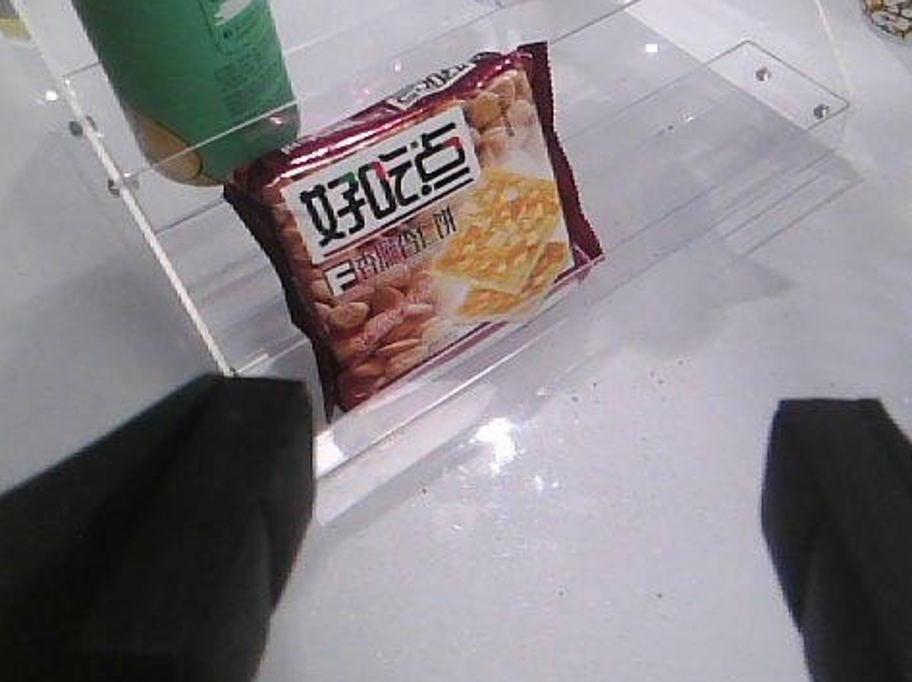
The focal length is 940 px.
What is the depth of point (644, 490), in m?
0.395
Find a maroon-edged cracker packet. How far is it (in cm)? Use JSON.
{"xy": [419, 226], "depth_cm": 38.4}
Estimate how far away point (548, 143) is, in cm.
41.3
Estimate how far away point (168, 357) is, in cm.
44.9
